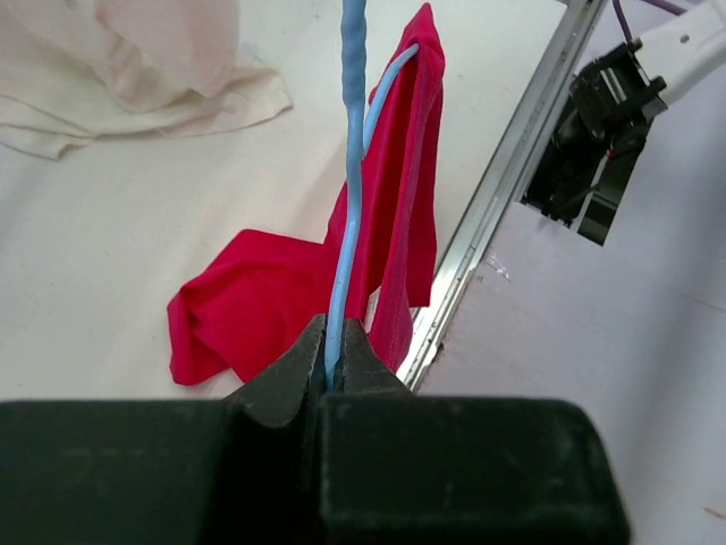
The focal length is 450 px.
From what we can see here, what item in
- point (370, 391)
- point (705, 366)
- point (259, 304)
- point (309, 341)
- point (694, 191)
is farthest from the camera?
point (694, 191)

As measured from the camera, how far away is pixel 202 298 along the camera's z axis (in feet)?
1.533

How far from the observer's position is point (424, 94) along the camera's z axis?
215mm

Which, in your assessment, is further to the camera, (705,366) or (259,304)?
(705,366)

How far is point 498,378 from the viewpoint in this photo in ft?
1.646

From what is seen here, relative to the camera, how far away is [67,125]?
1.769ft

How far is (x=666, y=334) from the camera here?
52.3 centimetres

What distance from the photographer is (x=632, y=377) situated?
0.509 m

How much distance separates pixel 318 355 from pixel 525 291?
0.470 m

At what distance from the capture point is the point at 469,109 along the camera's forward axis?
1.914ft

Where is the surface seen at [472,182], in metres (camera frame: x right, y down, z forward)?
(0.148, -0.119, 0.559)

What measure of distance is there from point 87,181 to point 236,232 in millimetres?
197

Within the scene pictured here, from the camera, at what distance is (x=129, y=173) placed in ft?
1.791

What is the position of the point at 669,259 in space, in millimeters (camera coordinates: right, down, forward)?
(391, -22, 546)

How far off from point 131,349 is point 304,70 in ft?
1.346

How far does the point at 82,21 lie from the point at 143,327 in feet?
1.070

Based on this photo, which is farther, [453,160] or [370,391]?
[453,160]
